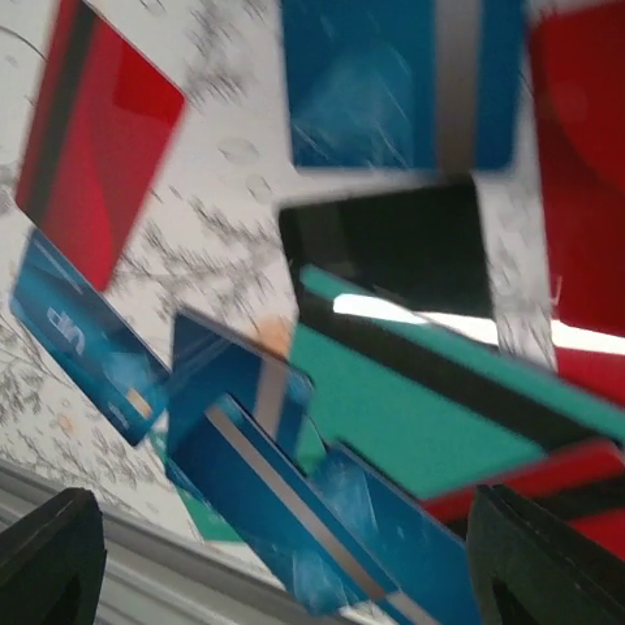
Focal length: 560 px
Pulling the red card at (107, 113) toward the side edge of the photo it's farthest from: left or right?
right
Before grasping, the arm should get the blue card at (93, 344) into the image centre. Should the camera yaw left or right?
left
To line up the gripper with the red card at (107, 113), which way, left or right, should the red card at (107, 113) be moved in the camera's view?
right
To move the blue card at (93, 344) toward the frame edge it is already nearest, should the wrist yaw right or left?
right
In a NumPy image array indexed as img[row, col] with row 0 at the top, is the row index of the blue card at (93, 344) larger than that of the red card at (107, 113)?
yes
